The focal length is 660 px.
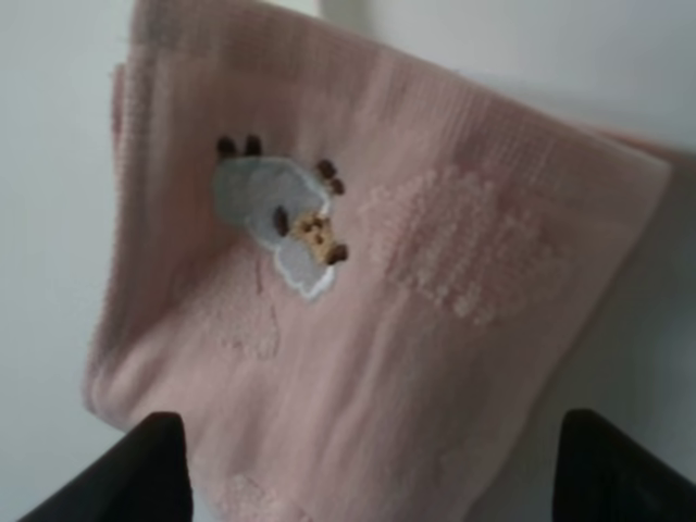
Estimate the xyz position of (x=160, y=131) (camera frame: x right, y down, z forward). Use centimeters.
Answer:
(-4.1, -2.9, 14.6)

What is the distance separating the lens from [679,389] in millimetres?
149

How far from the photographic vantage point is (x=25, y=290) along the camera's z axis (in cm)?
32.1

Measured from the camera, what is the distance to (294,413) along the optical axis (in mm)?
159

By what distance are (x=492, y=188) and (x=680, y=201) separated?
0.050 metres

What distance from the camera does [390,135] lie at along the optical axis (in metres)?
0.133

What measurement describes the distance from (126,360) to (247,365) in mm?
37

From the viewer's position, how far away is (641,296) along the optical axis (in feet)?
0.500

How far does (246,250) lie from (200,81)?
4.0 cm

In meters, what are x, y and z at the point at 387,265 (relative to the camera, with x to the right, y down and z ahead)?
(0.008, 0.001, 0.137)

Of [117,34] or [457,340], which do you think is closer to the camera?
[457,340]

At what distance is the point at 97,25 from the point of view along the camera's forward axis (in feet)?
0.909

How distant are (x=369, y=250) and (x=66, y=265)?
8.14 inches

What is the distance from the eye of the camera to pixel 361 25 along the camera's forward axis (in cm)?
19.6

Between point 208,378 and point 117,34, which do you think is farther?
point 117,34

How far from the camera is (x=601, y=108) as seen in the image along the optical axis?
157mm
